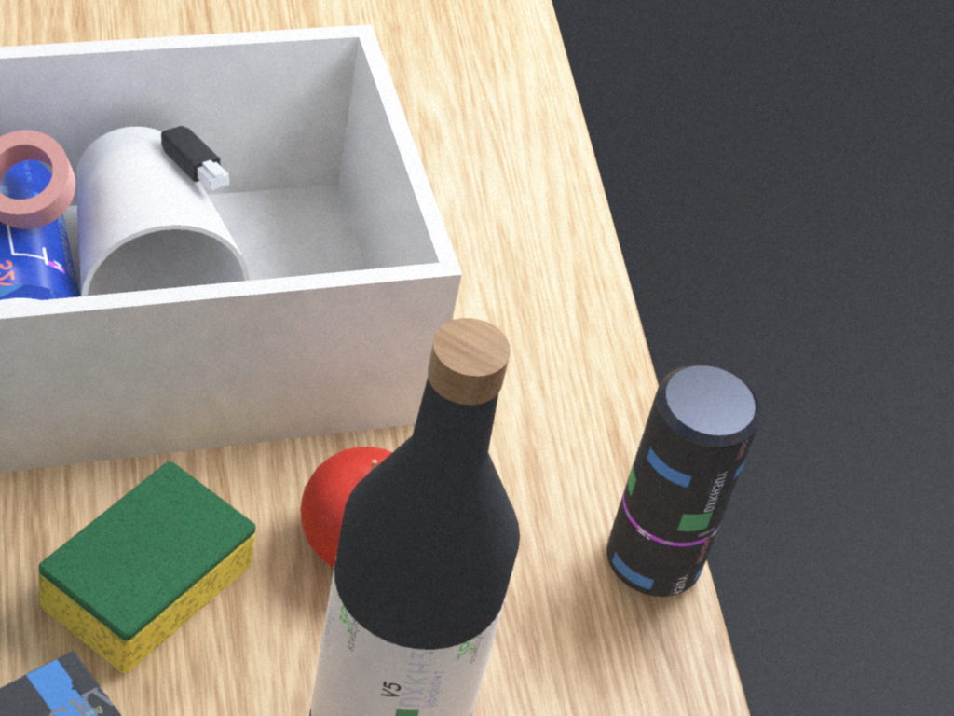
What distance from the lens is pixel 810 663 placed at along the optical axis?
7.139 ft

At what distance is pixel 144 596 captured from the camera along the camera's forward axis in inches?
40.29

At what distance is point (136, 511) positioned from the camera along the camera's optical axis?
1057mm

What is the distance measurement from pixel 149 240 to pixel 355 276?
18.8cm

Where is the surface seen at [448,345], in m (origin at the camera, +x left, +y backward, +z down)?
(0.011, -0.802, -0.005)

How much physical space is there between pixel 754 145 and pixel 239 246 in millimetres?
1572

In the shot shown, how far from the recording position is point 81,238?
1.134 meters

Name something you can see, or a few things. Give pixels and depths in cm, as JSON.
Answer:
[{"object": "sponge", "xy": [145, 566], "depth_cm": 103.5}, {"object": "cup", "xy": [140, 203], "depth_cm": 111.3}]

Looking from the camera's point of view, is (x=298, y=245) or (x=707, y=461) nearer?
(x=707, y=461)

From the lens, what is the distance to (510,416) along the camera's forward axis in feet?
3.884

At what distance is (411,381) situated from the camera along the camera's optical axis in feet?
3.739

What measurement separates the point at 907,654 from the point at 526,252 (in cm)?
108.8

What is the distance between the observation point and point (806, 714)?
6.996ft

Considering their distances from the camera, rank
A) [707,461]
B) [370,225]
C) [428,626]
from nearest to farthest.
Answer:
[428,626] → [707,461] → [370,225]

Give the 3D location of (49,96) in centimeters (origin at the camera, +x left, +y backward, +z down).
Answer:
(23.9, -117.0, -14.6)

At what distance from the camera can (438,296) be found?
1.092 meters

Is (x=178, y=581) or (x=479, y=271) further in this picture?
(x=479, y=271)

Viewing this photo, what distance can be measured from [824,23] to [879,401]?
695mm
